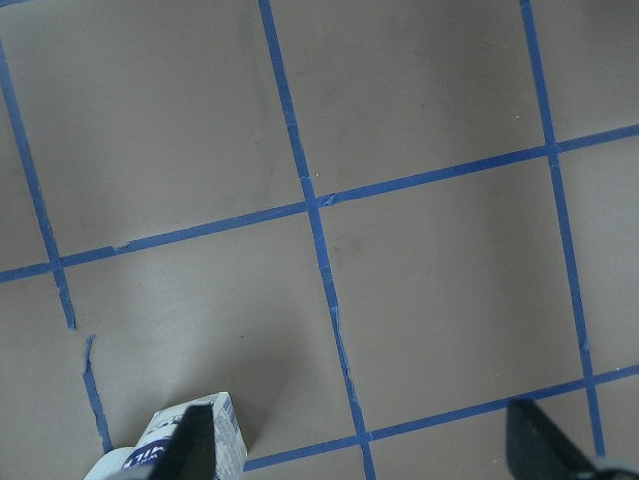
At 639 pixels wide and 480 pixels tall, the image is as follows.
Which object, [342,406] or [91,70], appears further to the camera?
[342,406]

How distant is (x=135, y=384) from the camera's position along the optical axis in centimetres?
45.6

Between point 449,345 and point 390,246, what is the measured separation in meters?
0.114

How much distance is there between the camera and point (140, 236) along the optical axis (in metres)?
0.443

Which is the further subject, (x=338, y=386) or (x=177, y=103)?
(x=338, y=386)

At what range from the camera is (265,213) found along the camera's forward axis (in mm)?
446

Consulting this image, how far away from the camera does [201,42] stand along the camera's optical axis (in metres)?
0.428

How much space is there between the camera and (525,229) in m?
0.459

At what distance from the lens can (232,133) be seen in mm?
438

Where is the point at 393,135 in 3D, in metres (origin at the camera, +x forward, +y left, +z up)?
(0.444, -0.068, 0.097)

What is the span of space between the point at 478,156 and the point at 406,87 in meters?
0.093

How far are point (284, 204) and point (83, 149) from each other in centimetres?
18.8

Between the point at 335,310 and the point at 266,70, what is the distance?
231 mm

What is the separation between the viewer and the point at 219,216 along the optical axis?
445 millimetres

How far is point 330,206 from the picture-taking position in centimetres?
44.9

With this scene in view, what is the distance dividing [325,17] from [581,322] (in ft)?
1.249

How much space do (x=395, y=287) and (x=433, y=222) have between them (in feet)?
0.232

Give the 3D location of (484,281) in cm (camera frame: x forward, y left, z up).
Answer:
(46.3, -15.9, -4.0)

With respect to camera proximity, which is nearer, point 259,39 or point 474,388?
point 259,39

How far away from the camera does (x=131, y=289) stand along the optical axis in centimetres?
44.8

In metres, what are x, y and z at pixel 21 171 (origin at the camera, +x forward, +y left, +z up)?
(0.433, 0.269, 0.062)
